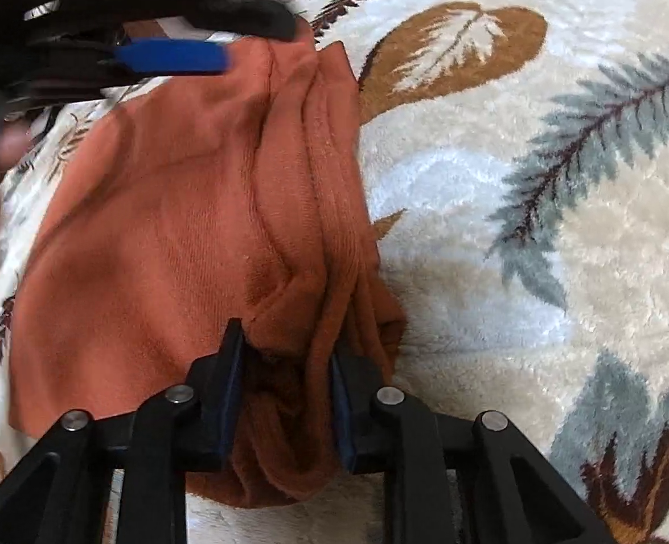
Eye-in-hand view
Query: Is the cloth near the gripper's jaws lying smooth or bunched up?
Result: Bunched up
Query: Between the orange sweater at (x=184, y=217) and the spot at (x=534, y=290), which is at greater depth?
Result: The orange sweater at (x=184, y=217)
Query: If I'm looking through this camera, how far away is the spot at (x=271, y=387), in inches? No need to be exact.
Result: 4 in
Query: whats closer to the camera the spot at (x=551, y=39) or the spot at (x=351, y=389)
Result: The spot at (x=351, y=389)
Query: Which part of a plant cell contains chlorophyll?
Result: The chloroplasts
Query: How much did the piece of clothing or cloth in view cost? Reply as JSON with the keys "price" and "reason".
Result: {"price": null, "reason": "The photo doesn't show what it cost."}
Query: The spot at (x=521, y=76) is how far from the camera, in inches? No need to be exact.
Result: 6 in
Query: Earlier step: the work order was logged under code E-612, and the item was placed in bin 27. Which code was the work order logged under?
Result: E-612
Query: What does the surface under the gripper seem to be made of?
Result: It seems to be made of a soft, plush fabric.
